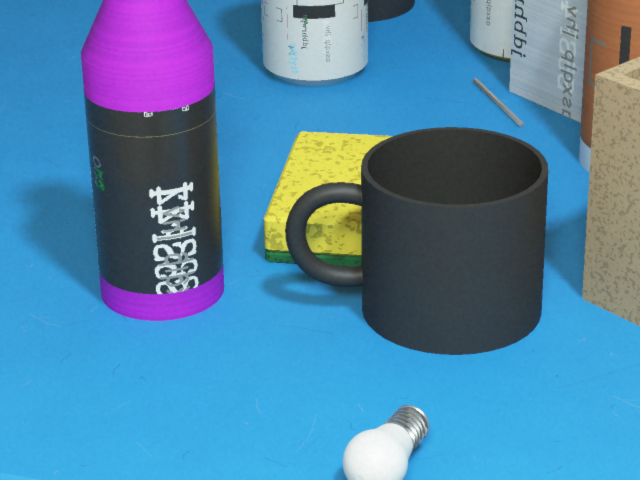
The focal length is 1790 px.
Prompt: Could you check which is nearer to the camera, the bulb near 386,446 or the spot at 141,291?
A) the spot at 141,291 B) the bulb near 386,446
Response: B) the bulb near 386,446

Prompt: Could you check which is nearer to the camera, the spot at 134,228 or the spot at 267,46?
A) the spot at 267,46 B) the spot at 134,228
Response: B) the spot at 134,228

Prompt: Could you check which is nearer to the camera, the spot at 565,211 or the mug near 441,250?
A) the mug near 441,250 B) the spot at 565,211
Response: A) the mug near 441,250

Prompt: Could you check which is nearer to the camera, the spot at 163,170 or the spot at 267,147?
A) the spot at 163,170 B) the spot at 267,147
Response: A) the spot at 163,170

